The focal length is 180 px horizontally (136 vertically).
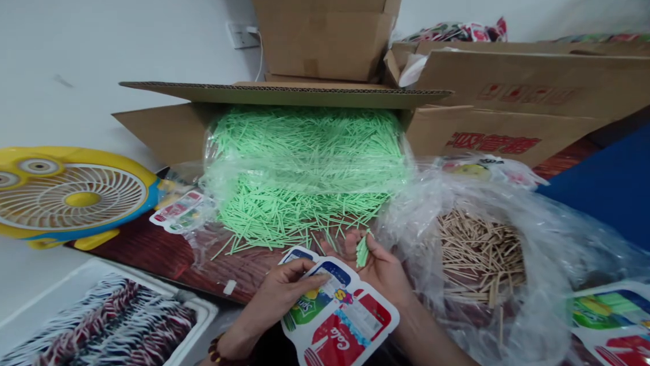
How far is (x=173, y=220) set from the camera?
0.462 m

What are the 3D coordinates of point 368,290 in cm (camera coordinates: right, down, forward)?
(5.6, 18.6, 23.3)

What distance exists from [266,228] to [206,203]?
7.63 inches

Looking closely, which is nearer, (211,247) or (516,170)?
(211,247)

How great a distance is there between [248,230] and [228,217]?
0.072 metres

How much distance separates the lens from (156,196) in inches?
18.72

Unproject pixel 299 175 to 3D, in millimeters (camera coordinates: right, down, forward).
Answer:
(-66, -25, 468)

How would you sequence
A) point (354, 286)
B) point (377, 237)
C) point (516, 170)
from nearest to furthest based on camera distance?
point (354, 286), point (377, 237), point (516, 170)

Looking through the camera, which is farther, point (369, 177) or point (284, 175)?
point (284, 175)

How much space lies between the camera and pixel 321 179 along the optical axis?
17.13 inches

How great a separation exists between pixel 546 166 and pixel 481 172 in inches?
19.53

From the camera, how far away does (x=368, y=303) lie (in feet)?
0.729

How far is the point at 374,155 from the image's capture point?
444 mm

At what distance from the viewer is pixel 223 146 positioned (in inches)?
18.67

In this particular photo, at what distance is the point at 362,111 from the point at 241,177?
16.07 inches

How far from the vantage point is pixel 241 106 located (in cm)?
52.1

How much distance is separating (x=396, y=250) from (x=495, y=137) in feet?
1.730

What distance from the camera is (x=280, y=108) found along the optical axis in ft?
1.727

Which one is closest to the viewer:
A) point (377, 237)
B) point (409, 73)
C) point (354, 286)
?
point (354, 286)

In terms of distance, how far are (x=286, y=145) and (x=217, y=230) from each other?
324 mm

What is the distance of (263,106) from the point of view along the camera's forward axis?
517 mm

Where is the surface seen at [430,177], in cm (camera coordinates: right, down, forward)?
(21.6, -1.4, 36.8)

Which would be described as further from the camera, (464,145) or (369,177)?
(464,145)
